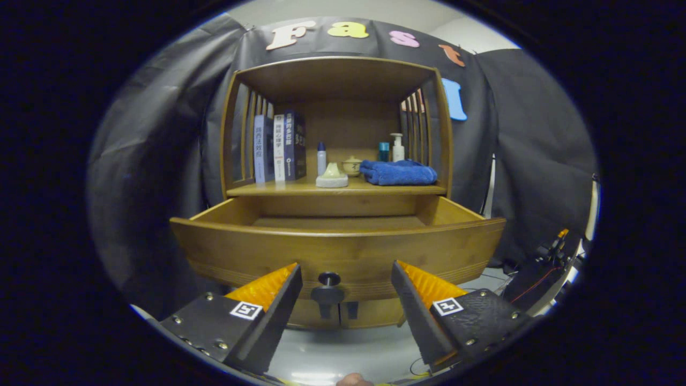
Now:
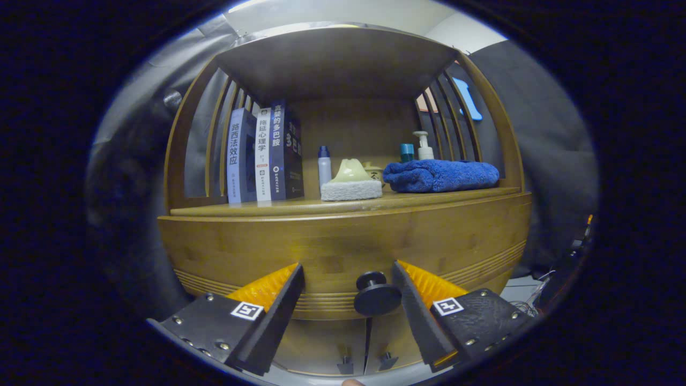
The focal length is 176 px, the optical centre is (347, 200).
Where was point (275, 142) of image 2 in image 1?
[288, 142]
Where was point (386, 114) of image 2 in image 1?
[374, 115]
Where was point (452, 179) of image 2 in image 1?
[390, 179]
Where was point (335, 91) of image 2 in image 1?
[334, 96]
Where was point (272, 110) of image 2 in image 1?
[285, 117]
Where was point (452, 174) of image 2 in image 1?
[391, 176]
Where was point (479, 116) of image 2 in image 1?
[464, 116]
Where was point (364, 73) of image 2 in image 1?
[356, 85]
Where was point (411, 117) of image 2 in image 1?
[394, 118]
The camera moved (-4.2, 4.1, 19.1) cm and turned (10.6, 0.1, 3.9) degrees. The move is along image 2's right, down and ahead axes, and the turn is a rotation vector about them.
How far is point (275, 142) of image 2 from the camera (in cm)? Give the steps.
Match in image 1: (288, 142)
Lens distortion: too large to triangulate
Depth ≈ 32.8 cm
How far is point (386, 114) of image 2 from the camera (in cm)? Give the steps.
Match in image 1: (374, 115)
Lens distortion: too large to triangulate
Depth ≈ 49.8 cm
